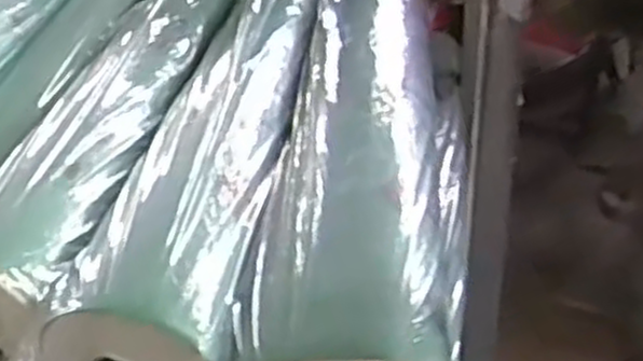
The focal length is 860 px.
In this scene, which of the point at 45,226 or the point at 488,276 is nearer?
the point at 488,276

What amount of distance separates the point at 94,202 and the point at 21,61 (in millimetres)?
513

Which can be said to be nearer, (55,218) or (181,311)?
(181,311)

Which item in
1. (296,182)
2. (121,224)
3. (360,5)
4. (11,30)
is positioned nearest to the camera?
(121,224)

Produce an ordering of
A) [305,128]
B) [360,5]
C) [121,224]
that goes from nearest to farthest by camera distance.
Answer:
[121,224] → [305,128] → [360,5]

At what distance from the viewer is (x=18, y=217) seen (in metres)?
1.102

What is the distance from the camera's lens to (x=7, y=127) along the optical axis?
147.8 centimetres

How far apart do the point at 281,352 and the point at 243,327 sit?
0.058m

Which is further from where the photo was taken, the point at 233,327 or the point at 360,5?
the point at 360,5

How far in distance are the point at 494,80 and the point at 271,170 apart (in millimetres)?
532

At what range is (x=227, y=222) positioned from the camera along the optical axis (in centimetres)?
112.1

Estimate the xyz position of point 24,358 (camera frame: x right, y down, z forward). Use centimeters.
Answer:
(-35.0, 21.0, 99.1)

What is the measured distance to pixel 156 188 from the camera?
3.658ft

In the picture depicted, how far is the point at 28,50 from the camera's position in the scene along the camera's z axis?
1.624 m

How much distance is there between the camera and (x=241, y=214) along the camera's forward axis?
114.9 centimetres

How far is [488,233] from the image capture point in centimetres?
89.2

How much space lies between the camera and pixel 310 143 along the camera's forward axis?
4.304 feet

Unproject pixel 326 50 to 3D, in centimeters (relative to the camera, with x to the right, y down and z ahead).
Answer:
(0.8, -23.6, 155.9)

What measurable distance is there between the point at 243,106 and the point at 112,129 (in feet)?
0.718

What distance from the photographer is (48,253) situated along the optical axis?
3.628 feet

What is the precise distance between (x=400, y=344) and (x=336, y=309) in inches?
3.29

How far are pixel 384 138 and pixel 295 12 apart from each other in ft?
1.996

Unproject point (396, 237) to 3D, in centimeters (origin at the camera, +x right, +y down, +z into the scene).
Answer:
(9.6, 7.4, 112.6)
